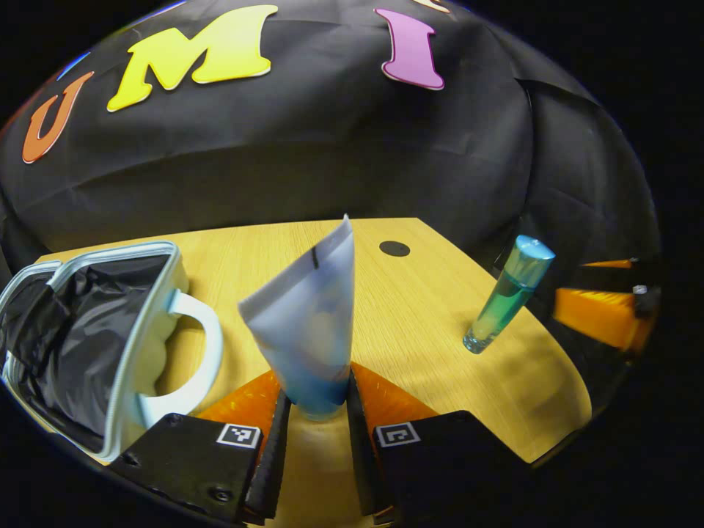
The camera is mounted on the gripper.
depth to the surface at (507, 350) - 222 mm
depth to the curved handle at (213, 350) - 144 mm
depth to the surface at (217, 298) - 253 mm
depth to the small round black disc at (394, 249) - 394 mm
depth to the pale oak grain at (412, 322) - 254 mm
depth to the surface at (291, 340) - 67 mm
